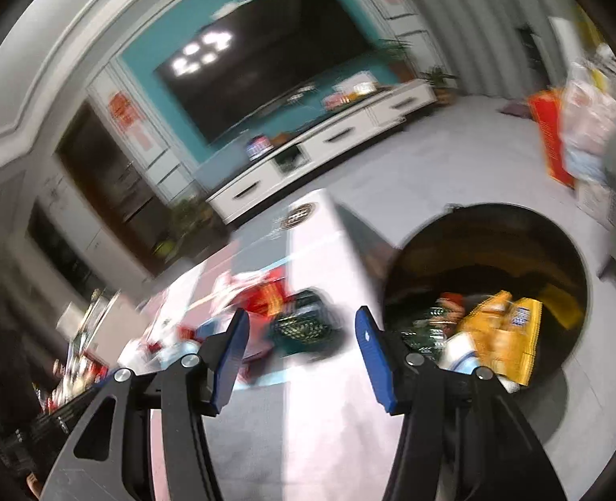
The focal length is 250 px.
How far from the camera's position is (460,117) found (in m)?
1.411

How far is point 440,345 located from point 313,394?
0.165 m

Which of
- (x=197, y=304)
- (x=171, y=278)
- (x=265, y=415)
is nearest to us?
(x=265, y=415)

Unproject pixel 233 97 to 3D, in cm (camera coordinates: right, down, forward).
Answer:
(-60.0, -124.4, 166.7)

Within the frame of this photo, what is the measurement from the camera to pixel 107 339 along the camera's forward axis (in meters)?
0.437

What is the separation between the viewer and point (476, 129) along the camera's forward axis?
3.895ft

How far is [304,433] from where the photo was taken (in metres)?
0.177

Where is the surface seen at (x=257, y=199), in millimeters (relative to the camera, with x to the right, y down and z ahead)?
(-401, -408, 1908)

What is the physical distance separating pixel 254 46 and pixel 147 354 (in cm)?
215.2

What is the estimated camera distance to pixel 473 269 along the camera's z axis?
276 millimetres

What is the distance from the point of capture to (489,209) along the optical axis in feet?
0.727

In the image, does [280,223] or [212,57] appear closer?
[280,223]

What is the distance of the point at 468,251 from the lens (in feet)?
0.868

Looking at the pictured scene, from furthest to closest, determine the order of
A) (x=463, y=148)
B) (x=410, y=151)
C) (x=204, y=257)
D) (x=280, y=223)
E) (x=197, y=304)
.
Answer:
(x=204, y=257), (x=410, y=151), (x=463, y=148), (x=280, y=223), (x=197, y=304)

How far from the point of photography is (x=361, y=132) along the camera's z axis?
169.9 centimetres

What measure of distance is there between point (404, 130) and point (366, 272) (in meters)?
1.887

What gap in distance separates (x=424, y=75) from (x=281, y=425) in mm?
2522

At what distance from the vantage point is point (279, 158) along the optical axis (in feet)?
5.917

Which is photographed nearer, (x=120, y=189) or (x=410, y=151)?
(x=410, y=151)

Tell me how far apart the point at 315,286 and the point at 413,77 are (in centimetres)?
219.6

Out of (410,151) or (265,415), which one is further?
(410,151)

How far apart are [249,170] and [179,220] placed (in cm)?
80.9

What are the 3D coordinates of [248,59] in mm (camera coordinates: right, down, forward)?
(-472, -1537, 1502)
